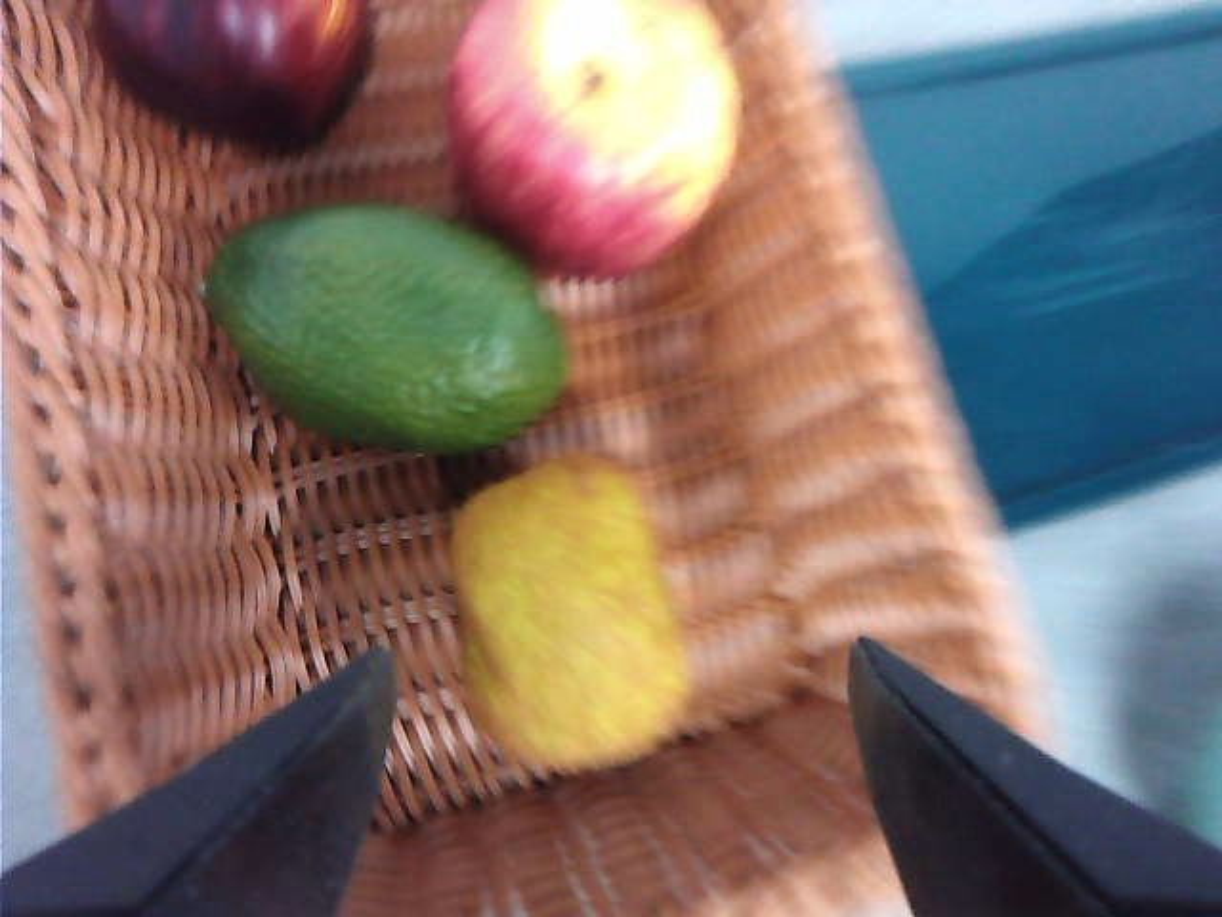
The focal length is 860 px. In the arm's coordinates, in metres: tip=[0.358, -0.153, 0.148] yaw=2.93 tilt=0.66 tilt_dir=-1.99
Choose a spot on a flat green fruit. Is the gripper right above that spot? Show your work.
Flat green fruit: pixel (384, 325)
Where the gripper would land: (584, 683)
Gap right in the image ~ -0.045 m
Gap up in the image ~ 0.076 m
Image right, in the arm's axes = (cos(yaw), sin(yaw)) = (cos(2.93), sin(2.93)) = (-0.978, 0.210)
Image up, in the arm's axes = (-sin(yaw), cos(yaw)) = (-0.210, -0.978)
Move = gap right * image right + gap up * image up = -0.045 * (-0.978, 0.210) + 0.076 * (-0.210, -0.978) = (0.028, -0.084) m
Goal = tip + move = (0.358, -0.153) + (0.028, -0.084) = (0.386, -0.237) m
Distance to move = sqrt(0.028**2 + (-0.084)**2) = 0.089 m
Lined up (within 0.02 m)? 0.089 >= 0.02, so no
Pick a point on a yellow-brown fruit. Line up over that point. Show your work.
Yellow-brown fruit: pixel (568, 612)
Where the gripper would land: (584, 683)
Gap right in the image ~ -0.004 m
Gap up in the image ~ 0.014 m
Image right, in the arm's axes = (cos(yaw), sin(yaw)) = (cos(2.93), sin(2.93)) = (-0.978, 0.210)
Image up, in the arm's axes = (-sin(yaw), cos(yaw)) = (-0.210, -0.978)
Move = gap right * image right + gap up * image up = -0.004 * (-0.978, 0.210) + 0.014 * (-0.210, -0.978) = (0.001, -0.015) m
Goal = tip + move = (0.358, -0.153) + (0.001, -0.015) = (0.359, -0.168) m
Distance to move = sqrt(0.001**2 + (-0.015)**2) = 0.015 m
Lined up already (within 0.02 m)? 0.015 < 0.02, so yes
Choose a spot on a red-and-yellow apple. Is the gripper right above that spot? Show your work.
Red-and-yellow apple: pixel (594, 117)
Where the gripper would land: (584, 683)
Gap right in the image ~ -0.001 m
Gap up in the image ~ 0.119 m
Image right, in the arm's axes = (cos(yaw), sin(yaw)) = (cos(2.93), sin(2.93)) = (-0.978, 0.210)
Image up, in the arm's axes = (-sin(yaw), cos(yaw)) = (-0.210, -0.978)
Move = gap right * image right + gap up * image up = -0.001 * (-0.978, 0.210) + 0.119 * (-0.210, -0.978) = (-0.024, -0.117) m
Goal = tip + move = (0.358, -0.153) + (-0.024, -0.117) = (0.334, -0.270) m
Distance to move = sqrt((-0.024)**2 + (-0.117)**2) = 0.119 m
Lined up (within 0.02 m)? 0.119 >= 0.02, so no
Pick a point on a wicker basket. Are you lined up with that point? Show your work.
Wicker basket: pixel (766, 440)
Where the gripper would land: (584, 683)
Gap right in the image ~ 0.053 m
Gap up in the image ~ 0.066 m
Image right, in the arm's axes = (cos(yaw), sin(yaw)) = (cos(2.93), sin(2.93)) = (-0.978, 0.210)
Image up, in the arm's axes = (-sin(yaw), cos(yaw)) = (-0.210, -0.978)
Move = gap right * image right + gap up * image up = 0.053 * (-0.978, 0.210) + 0.066 * (-0.210, -0.978) = (-0.066, -0.053) m
Goal = tip + move = (0.358, -0.153) + (-0.066, -0.053) = (0.292, -0.206) m
Distance to move = sqrt((-0.066)**2 + (-0.053)**2) = 0.085 m
Lined up (within 0.02 m)? 0.085 >= 0.02, so no
